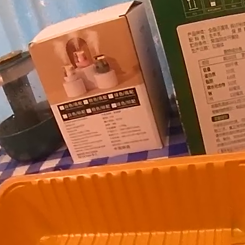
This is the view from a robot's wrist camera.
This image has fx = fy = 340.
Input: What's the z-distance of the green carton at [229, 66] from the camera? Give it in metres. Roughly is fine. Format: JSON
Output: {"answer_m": 0.32}
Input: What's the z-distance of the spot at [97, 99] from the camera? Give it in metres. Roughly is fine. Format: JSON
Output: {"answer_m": 0.44}
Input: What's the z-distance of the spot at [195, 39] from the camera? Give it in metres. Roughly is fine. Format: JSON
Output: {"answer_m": 0.31}
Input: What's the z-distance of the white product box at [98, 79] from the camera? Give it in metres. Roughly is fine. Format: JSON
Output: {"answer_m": 0.43}
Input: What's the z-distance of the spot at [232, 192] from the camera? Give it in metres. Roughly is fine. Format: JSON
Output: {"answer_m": 0.27}
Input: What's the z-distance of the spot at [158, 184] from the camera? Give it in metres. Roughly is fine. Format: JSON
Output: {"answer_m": 0.29}
